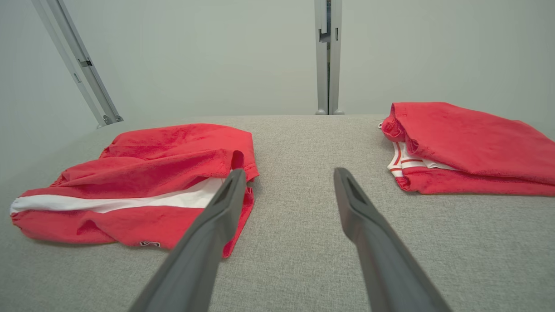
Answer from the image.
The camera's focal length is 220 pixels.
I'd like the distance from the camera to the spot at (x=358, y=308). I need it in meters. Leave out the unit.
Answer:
0.17
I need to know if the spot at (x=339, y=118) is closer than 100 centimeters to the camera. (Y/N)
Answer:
Y
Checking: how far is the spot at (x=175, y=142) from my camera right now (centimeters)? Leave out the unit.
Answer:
36
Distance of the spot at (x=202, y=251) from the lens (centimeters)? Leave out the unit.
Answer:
7
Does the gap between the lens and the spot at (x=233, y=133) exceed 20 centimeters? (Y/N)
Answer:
Y
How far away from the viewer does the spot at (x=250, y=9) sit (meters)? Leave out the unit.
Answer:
0.71
